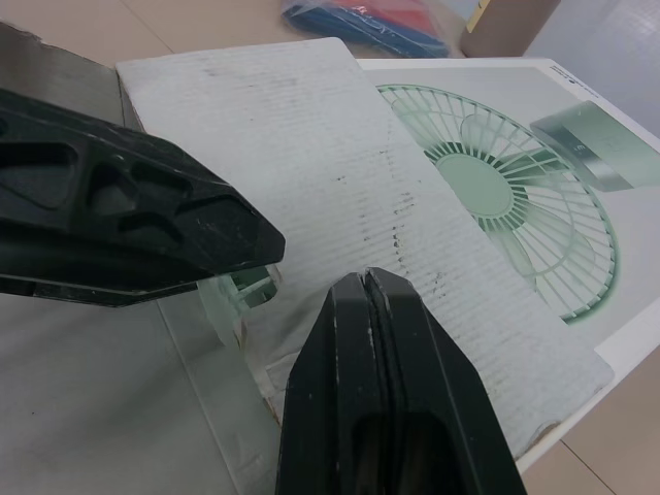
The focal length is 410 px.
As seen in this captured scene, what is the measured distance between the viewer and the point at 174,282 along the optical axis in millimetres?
72

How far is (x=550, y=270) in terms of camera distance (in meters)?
0.130

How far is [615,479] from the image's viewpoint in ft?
0.547

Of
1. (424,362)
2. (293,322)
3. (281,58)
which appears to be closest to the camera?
(424,362)

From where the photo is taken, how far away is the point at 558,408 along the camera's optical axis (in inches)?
3.74

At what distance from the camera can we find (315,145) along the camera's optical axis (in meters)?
0.127

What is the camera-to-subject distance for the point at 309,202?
4.55 inches

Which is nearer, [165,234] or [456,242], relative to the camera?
[165,234]

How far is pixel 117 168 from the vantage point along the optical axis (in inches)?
2.60

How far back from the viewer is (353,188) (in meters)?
0.122

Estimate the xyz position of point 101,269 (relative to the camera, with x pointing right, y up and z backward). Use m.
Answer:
(-0.037, -0.003, -0.065)

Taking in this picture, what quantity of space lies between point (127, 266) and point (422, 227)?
81 millimetres

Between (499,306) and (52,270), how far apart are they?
102 mm

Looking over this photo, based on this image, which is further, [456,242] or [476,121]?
[476,121]

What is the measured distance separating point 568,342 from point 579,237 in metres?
0.049

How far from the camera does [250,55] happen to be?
140 mm

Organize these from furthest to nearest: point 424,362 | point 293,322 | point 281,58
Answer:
point 281,58 → point 293,322 → point 424,362

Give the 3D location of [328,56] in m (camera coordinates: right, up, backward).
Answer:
(-0.001, 0.072, -0.152)

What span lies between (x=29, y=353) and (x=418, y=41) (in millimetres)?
356

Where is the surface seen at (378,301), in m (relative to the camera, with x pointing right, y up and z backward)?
(0.009, -0.010, -0.078)

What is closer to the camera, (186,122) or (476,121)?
(186,122)

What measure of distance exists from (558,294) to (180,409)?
0.130m

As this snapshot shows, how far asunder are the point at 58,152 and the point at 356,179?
0.264 ft
